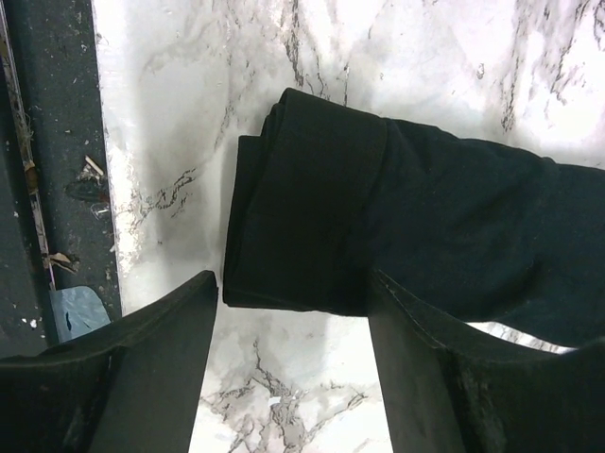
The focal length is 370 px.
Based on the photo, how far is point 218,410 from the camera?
0.651ft

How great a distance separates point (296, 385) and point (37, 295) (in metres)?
0.13

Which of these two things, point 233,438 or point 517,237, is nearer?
point 517,237

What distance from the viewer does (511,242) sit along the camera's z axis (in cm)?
16.3

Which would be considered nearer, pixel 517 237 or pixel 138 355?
pixel 138 355

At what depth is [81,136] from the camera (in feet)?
0.48

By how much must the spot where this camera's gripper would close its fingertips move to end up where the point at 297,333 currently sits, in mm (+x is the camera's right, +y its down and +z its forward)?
(2, 34, 41)

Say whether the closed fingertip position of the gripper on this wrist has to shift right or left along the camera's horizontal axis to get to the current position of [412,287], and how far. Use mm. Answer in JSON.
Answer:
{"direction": "right", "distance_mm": 52}

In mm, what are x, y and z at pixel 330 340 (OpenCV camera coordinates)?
(13, 60, 197)

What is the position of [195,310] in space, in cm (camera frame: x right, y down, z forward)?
(-3.4, 2.5, 11.3)

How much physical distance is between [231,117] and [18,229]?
9.3 cm

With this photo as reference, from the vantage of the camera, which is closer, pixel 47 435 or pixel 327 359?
pixel 47 435

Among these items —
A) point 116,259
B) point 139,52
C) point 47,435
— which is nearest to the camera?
point 47,435

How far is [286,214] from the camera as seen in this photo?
12.8 cm

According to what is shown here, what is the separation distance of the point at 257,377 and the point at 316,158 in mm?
129

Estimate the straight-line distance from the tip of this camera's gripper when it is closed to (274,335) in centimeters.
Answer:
5.3

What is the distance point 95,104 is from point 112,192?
3.6 cm

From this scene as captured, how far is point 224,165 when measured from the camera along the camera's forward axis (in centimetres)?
14.8

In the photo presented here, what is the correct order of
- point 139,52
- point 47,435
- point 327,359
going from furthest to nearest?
point 327,359, point 139,52, point 47,435

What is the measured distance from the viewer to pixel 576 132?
183 millimetres

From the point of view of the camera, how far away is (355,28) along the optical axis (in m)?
0.14

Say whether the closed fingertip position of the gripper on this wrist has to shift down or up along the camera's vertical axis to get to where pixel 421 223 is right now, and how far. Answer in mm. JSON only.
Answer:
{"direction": "up", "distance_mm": 22}

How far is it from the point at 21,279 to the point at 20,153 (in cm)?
5.1

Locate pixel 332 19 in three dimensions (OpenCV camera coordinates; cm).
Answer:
(1.0, -7.7, 13.6)

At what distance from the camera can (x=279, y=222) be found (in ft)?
0.42

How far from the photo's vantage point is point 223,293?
5.45 inches

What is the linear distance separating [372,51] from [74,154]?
0.13m
